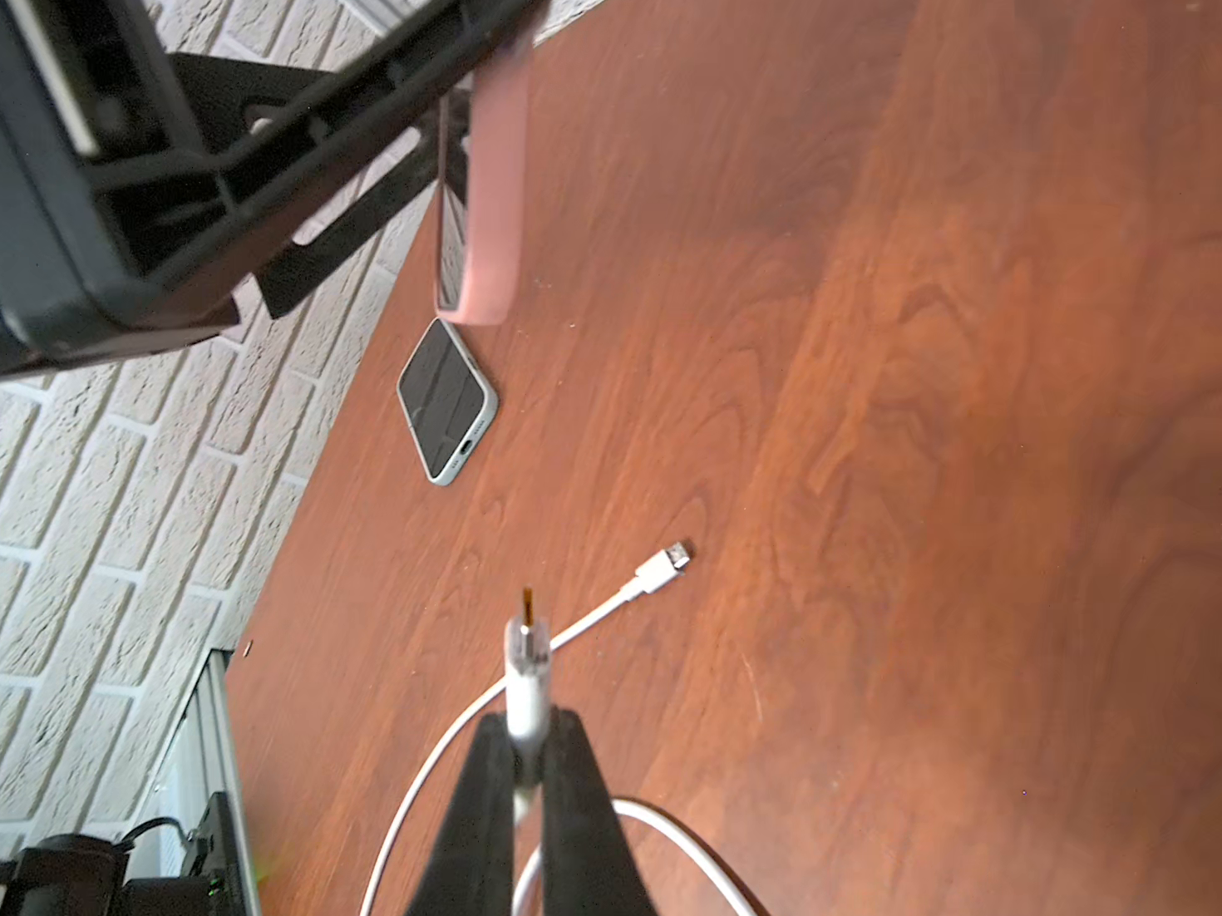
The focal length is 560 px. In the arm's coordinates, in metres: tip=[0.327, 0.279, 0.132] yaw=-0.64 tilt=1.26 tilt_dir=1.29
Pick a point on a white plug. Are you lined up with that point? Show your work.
White plug: at (529, 672)
Where the gripper would land if lowered straight down: (840, 800)
Offset right in the picture ≈ 0.012 m, ignoring height (the point only appears left of the landing spot because of the viewpoint)
Offset up in the picture ≈ 0.007 m
Picture right, in the arm's axes = (cos(yaw), sin(yaw)) = (cos(-0.64), sin(-0.64)) = (0.802, -0.597)
Picture up, in the arm's axes = (-sin(yaw), cos(yaw)) = (0.597, 0.802)
Move = offset right × picture right + offset up × picture up = 0.012 × (0.802, -0.597) + 0.007 × (0.597, 0.802) = (0.014, -0.002) m
New position = tip + move = (0.327, 0.279) + (0.014, -0.002) = (0.341, 0.277) m
Distance to move = √(0.014² + (-0.002)²) = 0.014 m
Lined up (within 0.02 m)? 0.014 < 0.02, so yes
